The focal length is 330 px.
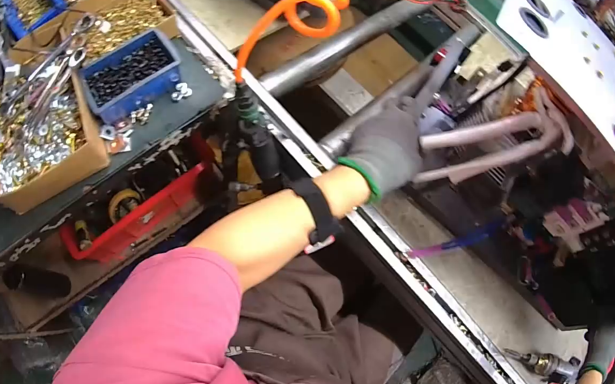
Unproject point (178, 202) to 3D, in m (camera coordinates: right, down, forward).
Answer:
(-0.307, 0.031, 0.755)

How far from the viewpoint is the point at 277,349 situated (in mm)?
427

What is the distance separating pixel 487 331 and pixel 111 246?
0.781 m

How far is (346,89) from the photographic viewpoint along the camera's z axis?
0.824 m

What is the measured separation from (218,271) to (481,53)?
71.7 cm

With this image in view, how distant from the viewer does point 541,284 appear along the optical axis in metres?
0.656

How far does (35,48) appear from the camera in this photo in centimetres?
36.7

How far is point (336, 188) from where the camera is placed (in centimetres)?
33.1

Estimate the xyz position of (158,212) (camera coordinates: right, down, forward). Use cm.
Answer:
(-35.1, 5.8, 72.9)

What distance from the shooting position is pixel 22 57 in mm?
361

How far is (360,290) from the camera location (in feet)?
1.791

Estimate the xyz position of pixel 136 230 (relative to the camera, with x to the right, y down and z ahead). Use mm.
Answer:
(-404, 105, 715)

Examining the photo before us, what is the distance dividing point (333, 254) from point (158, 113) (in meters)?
0.344

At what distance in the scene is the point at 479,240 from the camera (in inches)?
18.48

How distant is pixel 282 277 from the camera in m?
0.522
